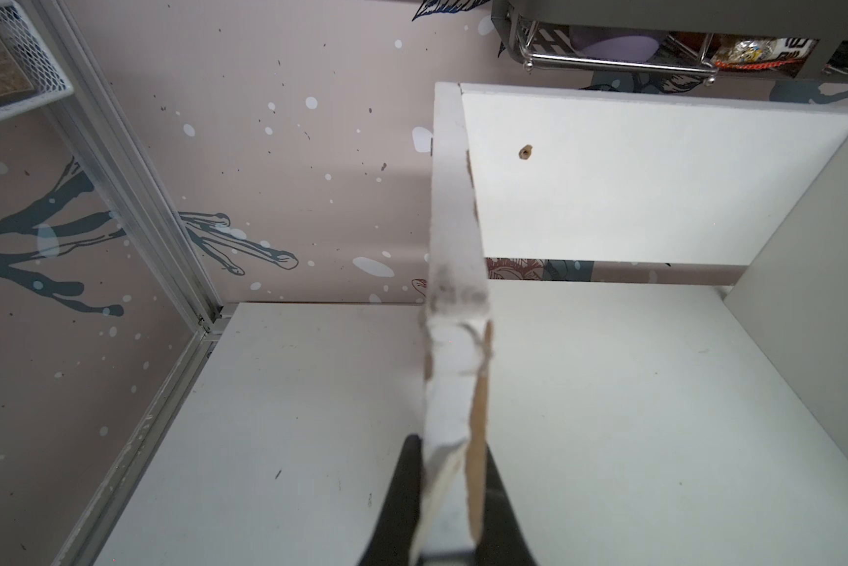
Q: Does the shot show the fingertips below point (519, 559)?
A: No.
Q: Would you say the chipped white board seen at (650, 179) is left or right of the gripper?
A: Right, I think.
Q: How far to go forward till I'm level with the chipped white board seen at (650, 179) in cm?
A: Close to 9.2cm.
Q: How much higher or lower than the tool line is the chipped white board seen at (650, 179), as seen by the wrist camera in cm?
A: Nudge it 5.2cm up.
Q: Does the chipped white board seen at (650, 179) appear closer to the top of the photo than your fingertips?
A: Yes.
